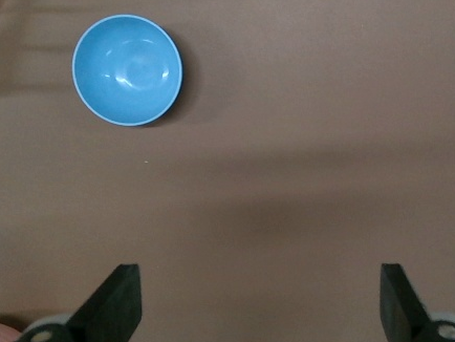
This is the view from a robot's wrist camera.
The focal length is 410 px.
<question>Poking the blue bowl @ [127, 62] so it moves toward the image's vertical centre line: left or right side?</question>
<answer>left</answer>
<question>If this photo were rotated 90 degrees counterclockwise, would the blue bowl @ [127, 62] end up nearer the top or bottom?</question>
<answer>bottom</answer>
